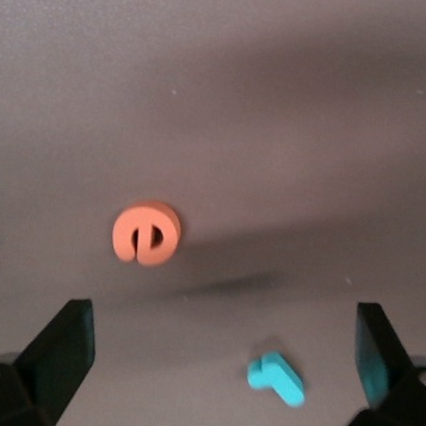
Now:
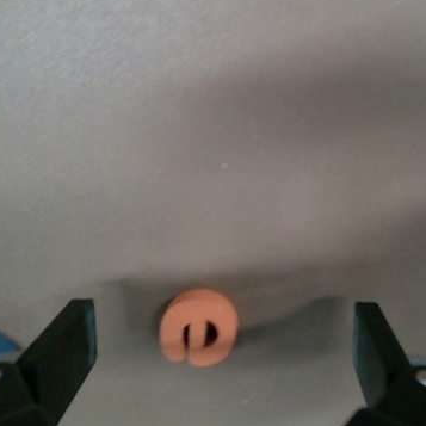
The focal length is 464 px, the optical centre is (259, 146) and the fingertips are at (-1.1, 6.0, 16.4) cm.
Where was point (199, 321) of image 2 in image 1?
[146, 225]
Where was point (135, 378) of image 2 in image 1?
[90, 274]
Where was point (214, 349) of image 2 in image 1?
[159, 251]
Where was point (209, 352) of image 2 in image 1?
[155, 254]
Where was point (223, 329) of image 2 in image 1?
[167, 234]
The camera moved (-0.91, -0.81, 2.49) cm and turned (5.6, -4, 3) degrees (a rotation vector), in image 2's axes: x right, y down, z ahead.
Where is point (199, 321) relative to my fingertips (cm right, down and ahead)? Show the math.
Same point in image 1: (146, 225)
Lens distortion: small
With the camera's turn undone = (146, 225) rotated by (-5.6, 4, -3) degrees = (183, 276)
Shift in y = 276 - 321 = -45 px
Pixels from centre = 276 - 146 = 130 px
Depth = (focal length × move down - pixels from centre × move ahead) / shift = (464 × (-0.81) - 130 × 2.49) / (-45) = (-375.84 - 323.7) / (-45) = -699.54 / (-45) = 15.5 cm
Right of the camera = (x - centre x) × depth / focal length = (199 - 259) × 15.5 / 464 = -2.0 cm
Down from the camera = (y - centre y) × depth / focal length = (321 - 146) × 15.5 / 464 = 5.8 cm
From the fingertips = (right, down, depth) - fingertips = (-2.0, 5.8, 15.5) - (-1.1, 6.0, 16.4) = (-0.9, -0.2, -0.9) cm
Between the fingers? yes
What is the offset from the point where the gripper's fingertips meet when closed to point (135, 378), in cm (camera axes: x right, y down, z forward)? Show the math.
Same point in image 1: (90, 274)
Lens distortion: small
With the camera's turn undone = (90, 274) rotated by (-5.6, 4, -3) degrees = (129, 329)
Shift in y = 329 - 378 = -49 px
Pixels from centre = 329 - 146 = 183 px
Depth = (focal length × move down - pixels from centre × move ahead) / shift = (464 × (-0.81) - 183 × 2.49) / (-49) = (-375.84 - 455.67) / (-49) = -831.51 / (-49) = 17.0 cm
Right of the camera = (x - centre x) × depth / focal length = (135 - 259) × 17.0 / 464 = -4.5 cm
Down from the camera = (y - centre y) × depth / focal length = (378 - 146) × 17.0 / 464 = 8.5 cm
From the fingertips = (right, down, depth) - fingertips = (-4.5, 8.5, 17.0) - (-1.1, 6.0, 16.4) = (-3.4, 2.5, 0.6) cm
Between the fingers? no
